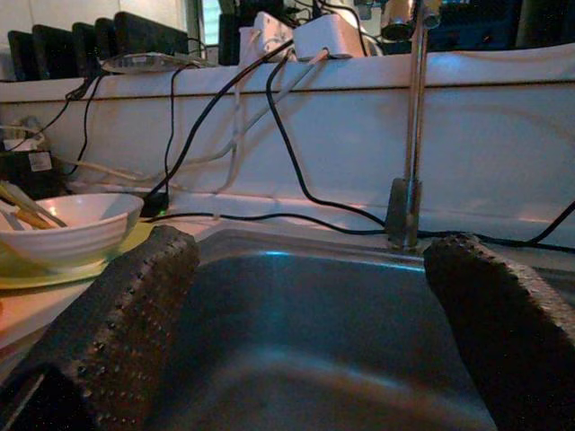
Input: From this vantage point, how far off is the spot at pixel x=169, y=144?
Output: approximately 598 mm
Input: Which one is farther, camera-wise: the spot at pixel x=119, y=320 or the spot at pixel x=248, y=378?
Output: the spot at pixel x=248, y=378
Input: What's the range from the camera to the spot at pixel x=467, y=192?
Output: approximately 458 mm
